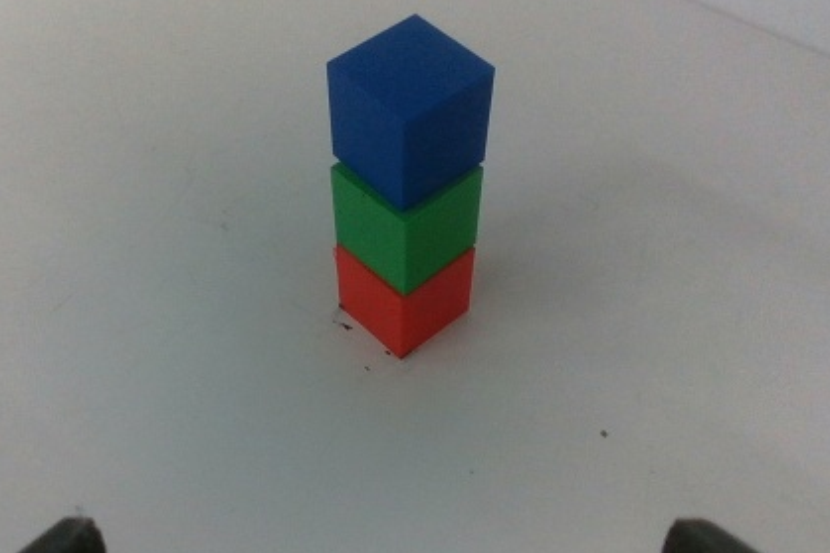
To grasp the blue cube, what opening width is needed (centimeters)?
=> 7.8 centimeters.
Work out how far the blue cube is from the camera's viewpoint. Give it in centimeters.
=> 35.5 centimeters.
